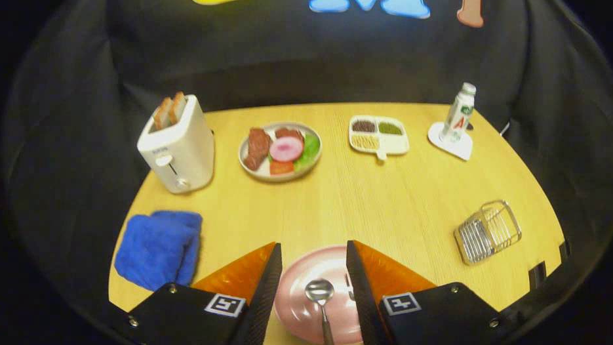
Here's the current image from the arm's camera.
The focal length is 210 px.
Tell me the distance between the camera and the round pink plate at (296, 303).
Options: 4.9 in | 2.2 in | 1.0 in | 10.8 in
10.8 in
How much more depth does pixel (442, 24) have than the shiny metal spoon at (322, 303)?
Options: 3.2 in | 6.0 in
6.0 in
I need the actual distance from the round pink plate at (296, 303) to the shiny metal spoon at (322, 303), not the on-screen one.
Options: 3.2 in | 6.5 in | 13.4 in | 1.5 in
1.5 in
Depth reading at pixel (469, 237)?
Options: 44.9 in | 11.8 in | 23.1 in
11.8 in
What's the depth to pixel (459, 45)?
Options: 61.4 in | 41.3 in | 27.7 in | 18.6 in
18.6 in
